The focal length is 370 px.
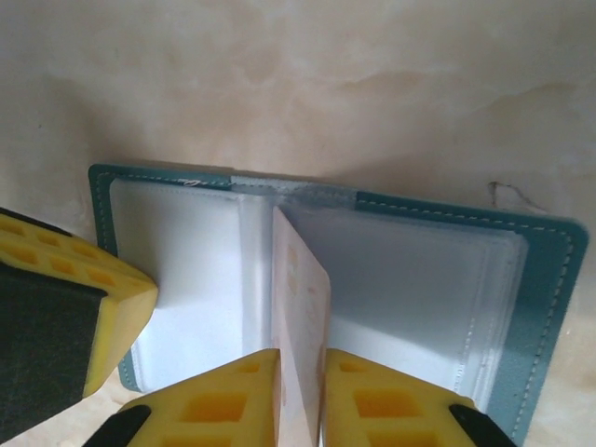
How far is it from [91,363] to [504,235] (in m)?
0.13

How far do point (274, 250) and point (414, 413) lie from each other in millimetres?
70

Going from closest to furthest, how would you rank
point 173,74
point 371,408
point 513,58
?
point 371,408 → point 513,58 → point 173,74

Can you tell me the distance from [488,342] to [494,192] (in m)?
0.05

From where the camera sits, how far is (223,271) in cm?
12.8

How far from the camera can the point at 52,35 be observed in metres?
0.13

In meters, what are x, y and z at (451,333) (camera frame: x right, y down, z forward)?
(0.050, 0.035, 0.119)

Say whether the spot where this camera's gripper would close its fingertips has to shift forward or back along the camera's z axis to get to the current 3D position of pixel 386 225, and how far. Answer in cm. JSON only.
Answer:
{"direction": "forward", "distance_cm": 2.1}

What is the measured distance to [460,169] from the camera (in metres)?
0.10

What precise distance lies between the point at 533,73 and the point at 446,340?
0.08 m

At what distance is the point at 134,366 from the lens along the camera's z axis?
0.536ft

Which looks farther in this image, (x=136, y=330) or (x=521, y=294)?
(x=136, y=330)

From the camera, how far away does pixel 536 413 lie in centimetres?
12.0

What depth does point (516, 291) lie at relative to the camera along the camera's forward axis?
10.8 cm

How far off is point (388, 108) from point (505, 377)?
0.09 m

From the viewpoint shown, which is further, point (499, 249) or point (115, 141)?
point (115, 141)

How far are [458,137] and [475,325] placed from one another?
0.06 meters

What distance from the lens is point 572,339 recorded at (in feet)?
0.36

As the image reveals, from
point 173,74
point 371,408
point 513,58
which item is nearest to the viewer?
point 371,408

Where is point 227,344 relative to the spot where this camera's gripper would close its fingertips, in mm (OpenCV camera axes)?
(-27, 9, 45)

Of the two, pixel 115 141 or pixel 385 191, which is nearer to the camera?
pixel 385 191

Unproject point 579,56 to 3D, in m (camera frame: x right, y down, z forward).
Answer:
(0.068, -0.041, 0.088)

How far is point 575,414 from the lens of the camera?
0.12m

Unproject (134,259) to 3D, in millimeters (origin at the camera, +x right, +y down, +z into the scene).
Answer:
(-65, 13, 145)

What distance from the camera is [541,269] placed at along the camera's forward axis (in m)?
0.10

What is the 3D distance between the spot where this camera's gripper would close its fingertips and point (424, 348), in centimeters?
5.2

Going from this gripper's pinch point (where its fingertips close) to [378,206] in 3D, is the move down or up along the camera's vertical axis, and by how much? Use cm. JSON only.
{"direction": "up", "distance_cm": 4.2}
